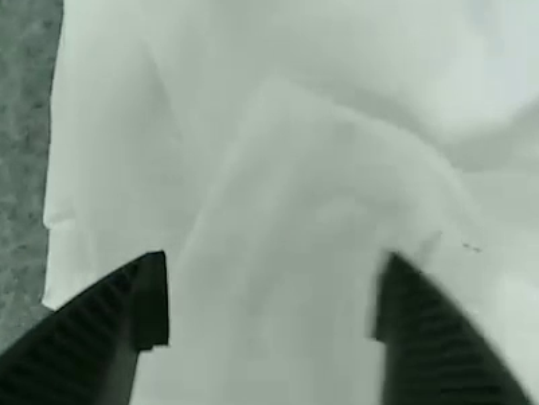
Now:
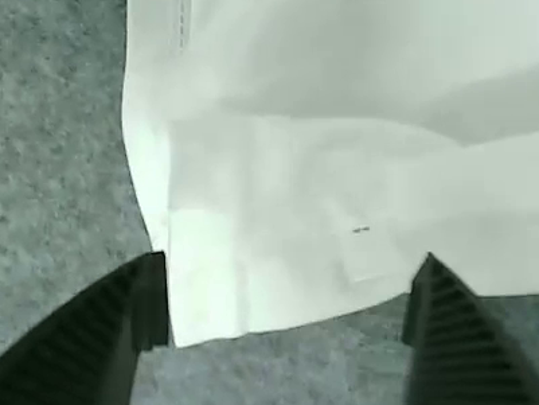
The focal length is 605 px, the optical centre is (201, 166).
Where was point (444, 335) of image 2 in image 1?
on the gripper
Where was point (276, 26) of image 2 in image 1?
out of view
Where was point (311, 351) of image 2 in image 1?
out of view
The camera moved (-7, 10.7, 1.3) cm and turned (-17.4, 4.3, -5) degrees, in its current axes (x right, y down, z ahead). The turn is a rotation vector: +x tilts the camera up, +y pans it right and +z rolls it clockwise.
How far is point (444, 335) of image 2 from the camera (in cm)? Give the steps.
Match in image 1: it moves with the camera, so can't triangulate
Depth by eye ≈ 10.1 cm
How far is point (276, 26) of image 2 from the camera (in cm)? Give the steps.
Match in image 1: out of view, so can't triangulate
Depth by eye ≈ 16.4 cm
